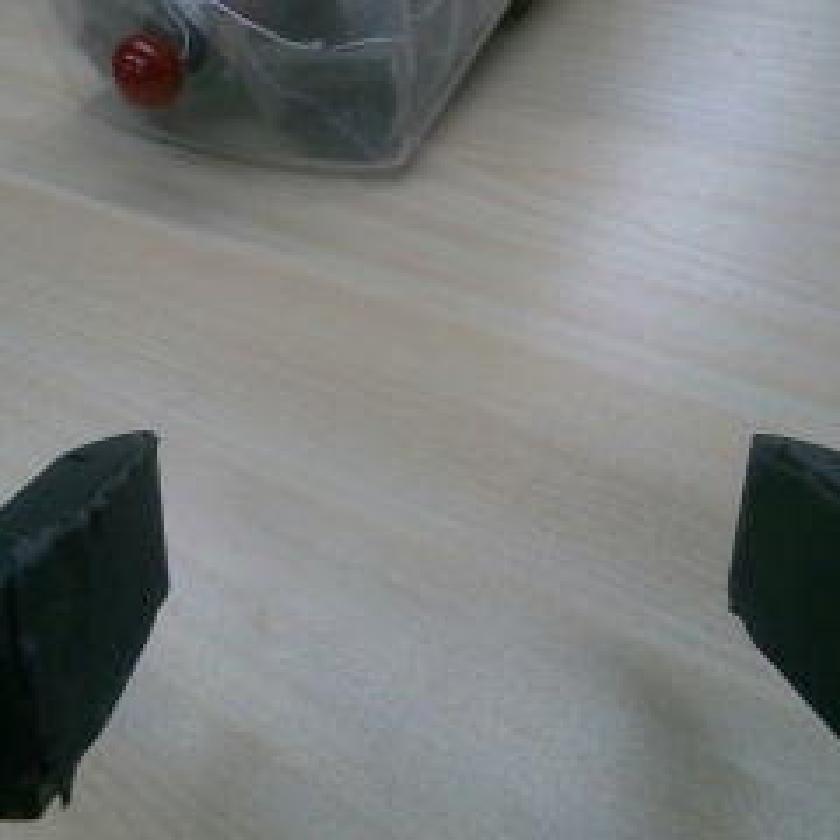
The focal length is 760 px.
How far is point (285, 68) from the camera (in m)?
0.186
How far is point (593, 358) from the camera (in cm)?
16.3
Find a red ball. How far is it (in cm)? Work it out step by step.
Location: (148, 68)
Endpoints: (126, 94), (173, 47)
Size in pixels = √((173 - 126)² + (94 - 47)²) = 66 px
Real size ≈ 1.6 cm
Depth = focal length · real size / size in pixels = 760 · 1.6 / 66 = 18.4 cm
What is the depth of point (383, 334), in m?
0.171
